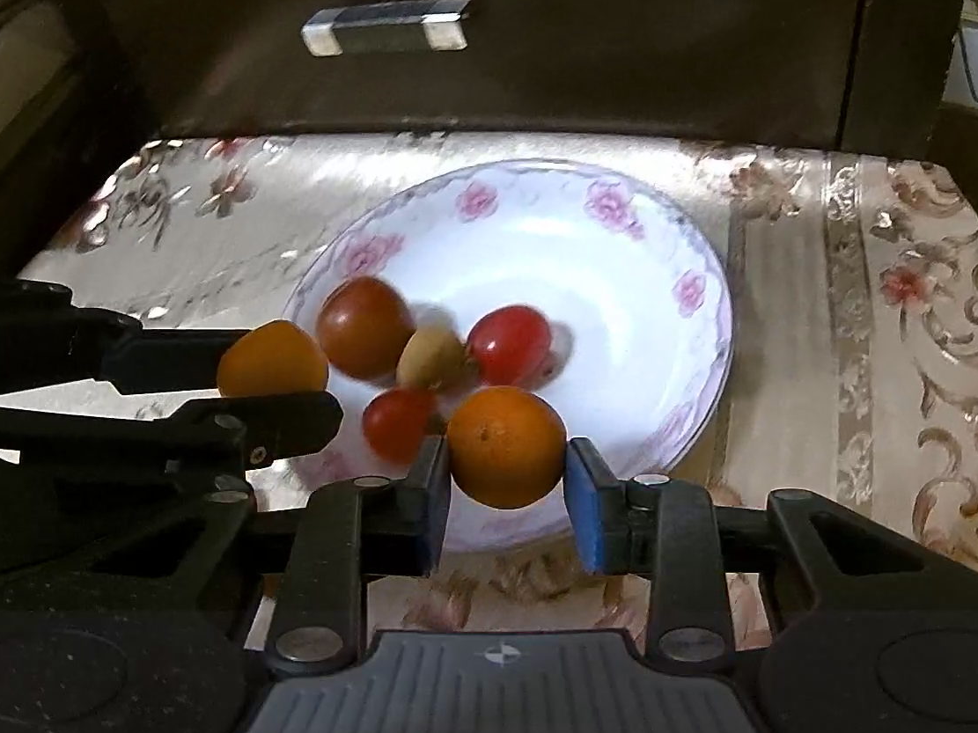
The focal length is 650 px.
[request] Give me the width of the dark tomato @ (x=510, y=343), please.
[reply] I'd estimate 1.2 inches.
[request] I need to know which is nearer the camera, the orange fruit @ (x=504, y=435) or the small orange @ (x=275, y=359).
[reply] The orange fruit is the nearer one.
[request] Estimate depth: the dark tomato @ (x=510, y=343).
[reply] Approximately 9.3 inches.
